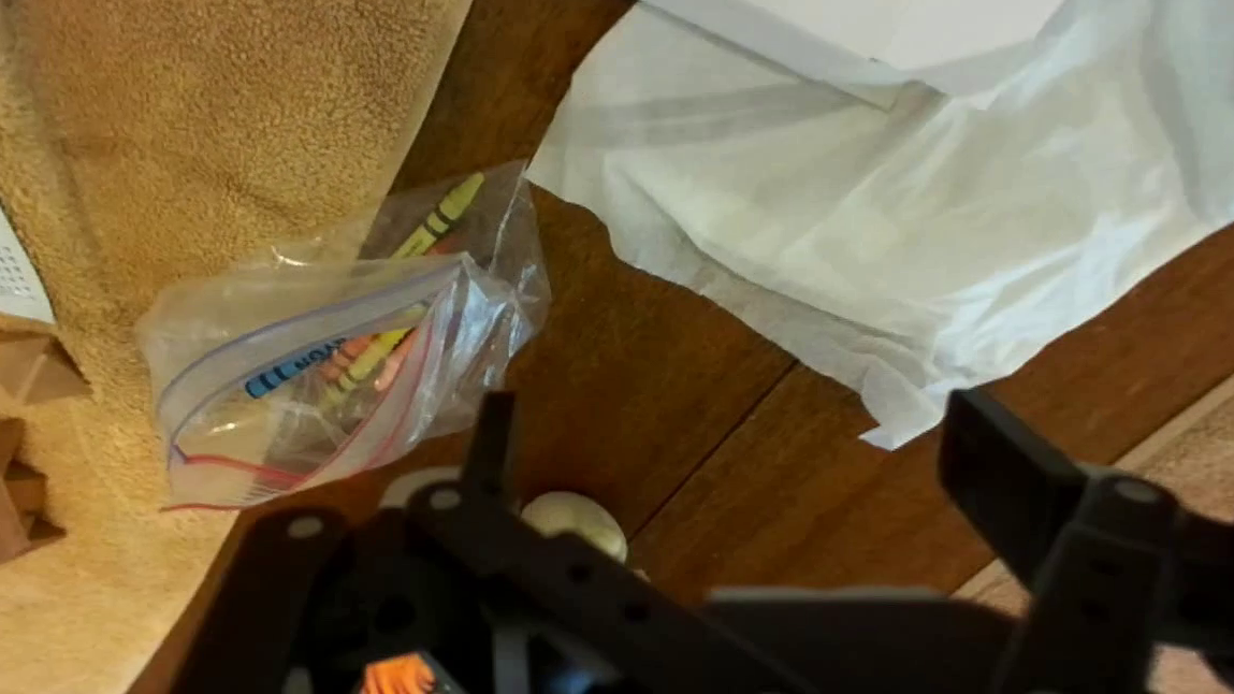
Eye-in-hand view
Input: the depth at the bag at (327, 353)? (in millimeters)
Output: 238
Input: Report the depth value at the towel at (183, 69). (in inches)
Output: 10.0
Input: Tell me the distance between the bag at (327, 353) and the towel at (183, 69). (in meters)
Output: 0.106
